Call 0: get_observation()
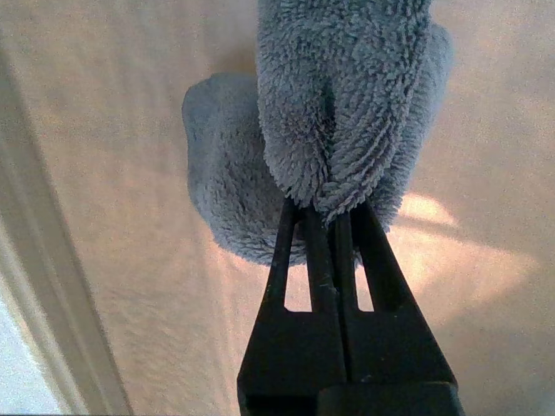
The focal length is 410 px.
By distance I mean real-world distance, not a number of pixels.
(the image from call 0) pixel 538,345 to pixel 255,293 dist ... 0.29 m
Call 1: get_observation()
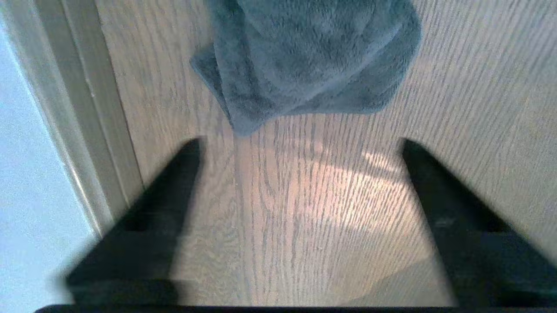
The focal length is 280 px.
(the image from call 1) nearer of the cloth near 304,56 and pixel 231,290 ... the cloth near 304,56
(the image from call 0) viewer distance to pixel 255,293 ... 0.39 m
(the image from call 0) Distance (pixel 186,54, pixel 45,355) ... 0.30 m
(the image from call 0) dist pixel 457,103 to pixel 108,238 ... 0.30 m
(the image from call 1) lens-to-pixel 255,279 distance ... 0.41 m
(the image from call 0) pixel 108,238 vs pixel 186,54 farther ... pixel 108,238
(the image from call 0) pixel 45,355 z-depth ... 0.37 m
